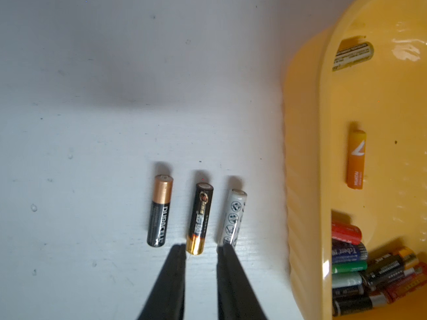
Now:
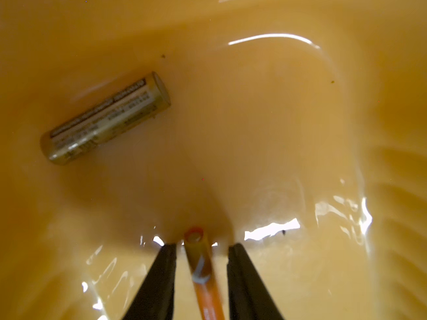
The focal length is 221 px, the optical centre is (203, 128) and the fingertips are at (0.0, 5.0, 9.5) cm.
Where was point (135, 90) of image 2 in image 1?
[362, 47]
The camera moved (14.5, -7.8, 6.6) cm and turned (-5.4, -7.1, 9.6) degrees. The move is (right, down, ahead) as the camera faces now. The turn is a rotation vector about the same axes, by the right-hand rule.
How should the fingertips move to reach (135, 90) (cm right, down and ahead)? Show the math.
Match in image 1: (362, 47)
Lens distortion: small
Corrected for the turn = (362, 47) rotated by (5.4, 7.1, -9.6) degrees = (396, -20)
Shift in x = 396 - 135 = 261 px
Pixels from centre = 396 - 203 = 193 px
Depth = (focal length * move right - pixels from centre * move ahead) / shift = (221 * 14.5 - 193 * 6.6) / 261 = (3204.5 - 1273.8) / 261 = 1930.7 / 261 = 7.4 cm
Right of the camera = (x - centre x) * depth / focal length = (135 - 203) * 7.4 / 221 = -2.3 cm
Down from the camera = (y - centre y) * depth / focal length = (90 - 128) * 7.4 / 221 = -1.3 cm
Offset = (right, down, depth) - fingertips = (-2.3, -1.3, 7.4) - (0.0, 5.0, 9.5) = (-2.3, -6.3, -2.1) cm
If I closed now, would that point be between the fingertips? no
